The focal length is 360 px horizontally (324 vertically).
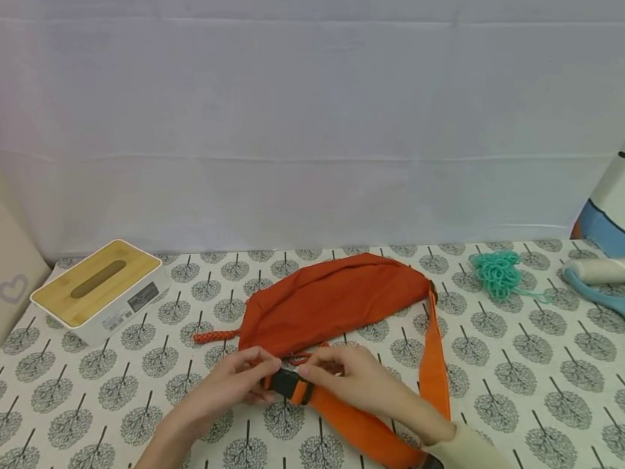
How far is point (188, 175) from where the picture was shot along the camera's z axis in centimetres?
53.4

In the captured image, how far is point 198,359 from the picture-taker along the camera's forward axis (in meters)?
0.499

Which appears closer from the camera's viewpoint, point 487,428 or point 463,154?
point 487,428

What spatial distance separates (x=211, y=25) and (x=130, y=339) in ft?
1.575

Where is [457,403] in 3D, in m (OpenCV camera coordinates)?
(0.184, 0.239, 0.459)

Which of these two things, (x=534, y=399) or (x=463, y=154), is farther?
(x=463, y=154)

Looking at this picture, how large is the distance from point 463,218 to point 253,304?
1.292ft

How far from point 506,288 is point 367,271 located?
0.711ft

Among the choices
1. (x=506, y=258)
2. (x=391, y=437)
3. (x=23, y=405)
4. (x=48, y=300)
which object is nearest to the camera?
(x=391, y=437)

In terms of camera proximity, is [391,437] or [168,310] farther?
[168,310]

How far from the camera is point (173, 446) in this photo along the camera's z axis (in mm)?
330

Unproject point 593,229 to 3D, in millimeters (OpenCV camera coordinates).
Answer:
(516, -11, 671)

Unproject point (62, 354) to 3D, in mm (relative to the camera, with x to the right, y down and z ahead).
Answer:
(-362, 192, 503)

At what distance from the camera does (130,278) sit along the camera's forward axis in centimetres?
53.7

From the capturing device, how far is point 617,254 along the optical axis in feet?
2.077

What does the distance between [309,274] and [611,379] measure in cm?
42.9

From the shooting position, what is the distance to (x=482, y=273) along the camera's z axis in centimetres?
57.6

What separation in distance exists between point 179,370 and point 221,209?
10.89 inches

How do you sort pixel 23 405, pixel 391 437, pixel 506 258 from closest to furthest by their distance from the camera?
1. pixel 391 437
2. pixel 23 405
3. pixel 506 258

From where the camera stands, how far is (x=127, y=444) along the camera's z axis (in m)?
0.416

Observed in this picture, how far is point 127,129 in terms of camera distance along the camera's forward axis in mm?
471

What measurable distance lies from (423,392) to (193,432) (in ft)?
0.923

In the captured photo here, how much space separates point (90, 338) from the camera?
0.521m
